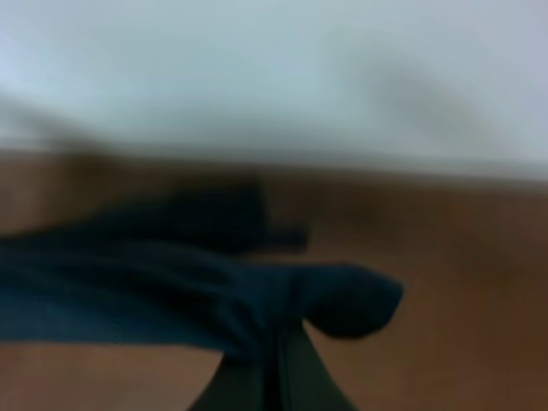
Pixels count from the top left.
[request] What distance separates pixel (454, 73) from the camera? I need it in inches.
[reply] 17.9
[request] Let me know the depth of pixel (464, 33). I need it in inches.
[reply] 16.0
[request] What's the depth to pixel (537, 88)? I need it in inches.
[reply] 18.1
[request] which is nearer, pixel (361, 371) or pixel (228, 180)
[reply] pixel (361, 371)
[request] Straight-line distance, pixel (537, 88) to pixel (361, 371)? I need it in inches.
[reply] 16.2
[request] I'd like the distance from the camera to pixel (414, 182). I need it in inches.
[reply] 22.2
[request] What's the distance to pixel (66, 112) from the camera position? I need it in inches.
[reply] 23.9
